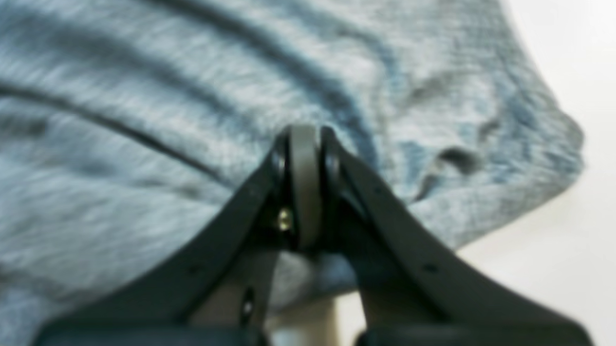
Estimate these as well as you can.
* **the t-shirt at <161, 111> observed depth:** 114 mm
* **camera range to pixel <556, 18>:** 150 mm
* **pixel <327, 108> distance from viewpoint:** 123 mm
